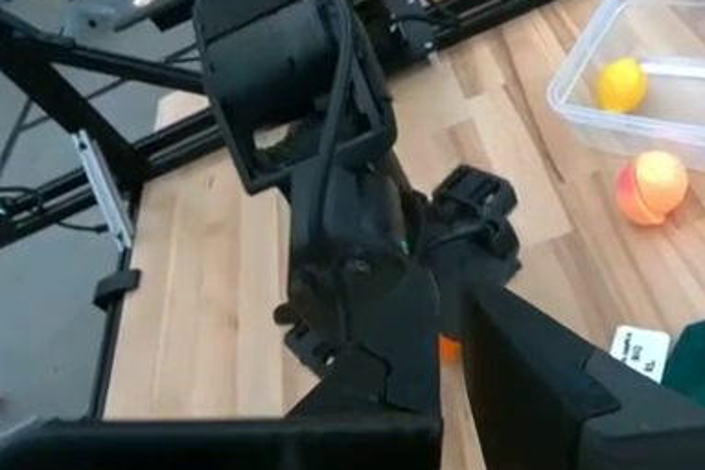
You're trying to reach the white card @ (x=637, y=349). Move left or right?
right
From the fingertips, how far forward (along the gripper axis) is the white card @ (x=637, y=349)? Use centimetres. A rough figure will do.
25 centimetres
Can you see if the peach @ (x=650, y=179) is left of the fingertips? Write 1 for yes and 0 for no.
0
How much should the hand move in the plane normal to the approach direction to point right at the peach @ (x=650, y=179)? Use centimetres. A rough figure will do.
19 centimetres to the right, then 9 centimetres down
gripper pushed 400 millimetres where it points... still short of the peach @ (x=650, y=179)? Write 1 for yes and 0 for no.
0
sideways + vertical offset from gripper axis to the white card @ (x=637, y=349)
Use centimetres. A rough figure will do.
17 centimetres to the right, then 19 centimetres down
